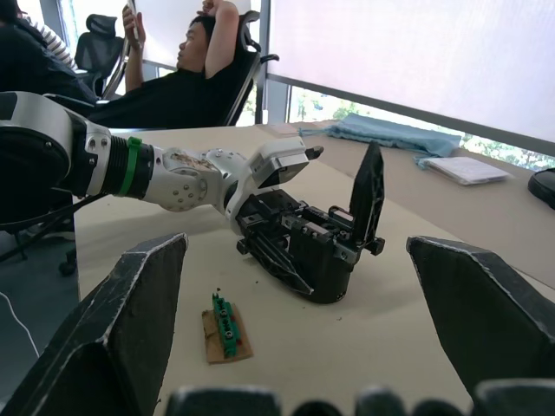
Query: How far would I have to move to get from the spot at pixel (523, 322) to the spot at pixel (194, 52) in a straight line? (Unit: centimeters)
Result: 132.7 centimeters
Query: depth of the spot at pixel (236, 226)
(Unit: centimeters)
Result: 32.1 centimeters
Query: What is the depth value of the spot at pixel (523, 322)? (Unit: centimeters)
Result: 6.2 centimeters
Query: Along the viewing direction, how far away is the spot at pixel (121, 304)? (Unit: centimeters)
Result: 6.3 centimeters
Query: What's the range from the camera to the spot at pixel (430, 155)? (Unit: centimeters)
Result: 68.6 centimeters
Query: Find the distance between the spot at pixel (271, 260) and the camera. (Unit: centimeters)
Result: 28.6 centimeters
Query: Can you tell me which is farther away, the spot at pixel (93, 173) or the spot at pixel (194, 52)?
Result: The spot at pixel (194, 52)
